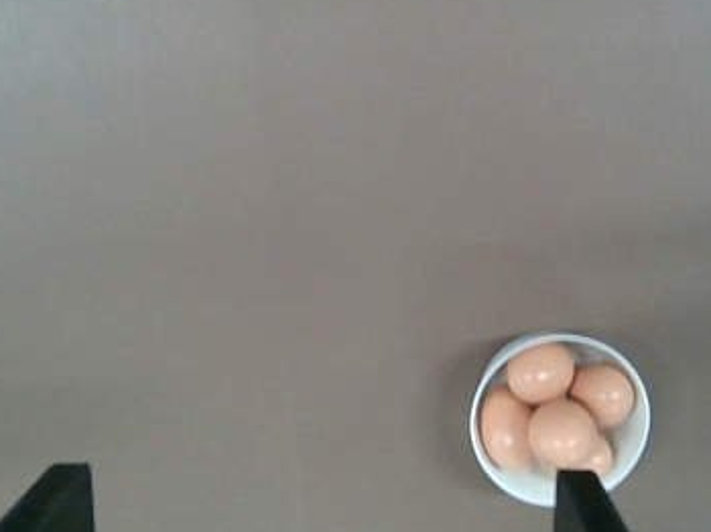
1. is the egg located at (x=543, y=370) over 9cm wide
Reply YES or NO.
NO.
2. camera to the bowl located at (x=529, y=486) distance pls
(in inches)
The depth is 20.6in.
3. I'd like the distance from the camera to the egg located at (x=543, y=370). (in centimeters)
Close to 50.6cm.
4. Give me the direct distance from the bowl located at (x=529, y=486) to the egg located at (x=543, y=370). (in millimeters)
Somewhere around 84mm.
